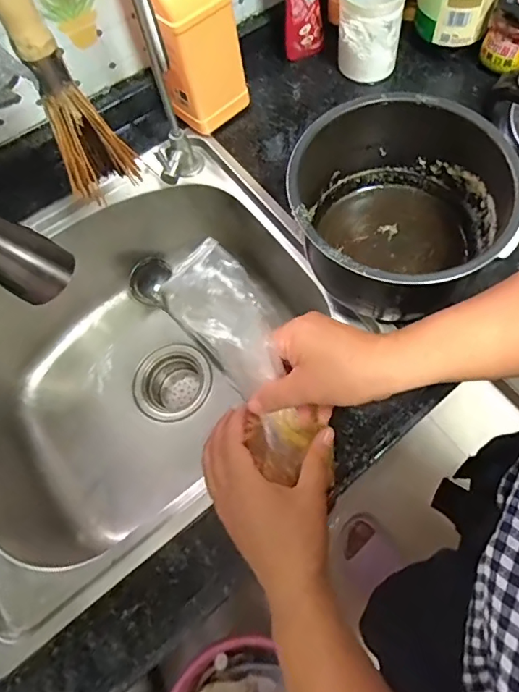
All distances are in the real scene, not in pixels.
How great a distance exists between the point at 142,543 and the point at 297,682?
0.210m

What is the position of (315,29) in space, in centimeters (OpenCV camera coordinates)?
(8.1, -45.5, 65.7)

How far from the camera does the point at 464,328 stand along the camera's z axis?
0.331 meters

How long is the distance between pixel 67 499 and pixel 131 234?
0.372 meters

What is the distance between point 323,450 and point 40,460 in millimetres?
450

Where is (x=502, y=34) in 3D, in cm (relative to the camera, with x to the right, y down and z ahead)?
(32.1, -41.1, 58.4)

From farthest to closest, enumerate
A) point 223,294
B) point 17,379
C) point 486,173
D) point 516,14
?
point 17,379
point 516,14
point 486,173
point 223,294

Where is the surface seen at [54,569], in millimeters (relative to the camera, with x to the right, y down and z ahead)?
(-180, 191, 522)

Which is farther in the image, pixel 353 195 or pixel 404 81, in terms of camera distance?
pixel 404 81

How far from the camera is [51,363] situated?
763mm

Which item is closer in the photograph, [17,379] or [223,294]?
[223,294]

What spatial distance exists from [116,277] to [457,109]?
565 millimetres

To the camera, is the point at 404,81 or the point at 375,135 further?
the point at 404,81

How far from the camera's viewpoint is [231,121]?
656 mm

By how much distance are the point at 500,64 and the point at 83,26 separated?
53.5 centimetres

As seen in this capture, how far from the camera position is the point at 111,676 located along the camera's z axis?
47.1cm

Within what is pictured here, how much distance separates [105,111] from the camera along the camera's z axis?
25.45 inches

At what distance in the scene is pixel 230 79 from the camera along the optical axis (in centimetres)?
61.5

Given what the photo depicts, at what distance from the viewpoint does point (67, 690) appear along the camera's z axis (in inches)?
18.69

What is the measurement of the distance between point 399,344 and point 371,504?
961 millimetres

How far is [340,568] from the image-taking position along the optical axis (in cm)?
116.6

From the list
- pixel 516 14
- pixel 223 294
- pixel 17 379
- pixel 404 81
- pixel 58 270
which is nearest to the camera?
pixel 223 294

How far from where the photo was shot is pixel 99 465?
2.413 feet
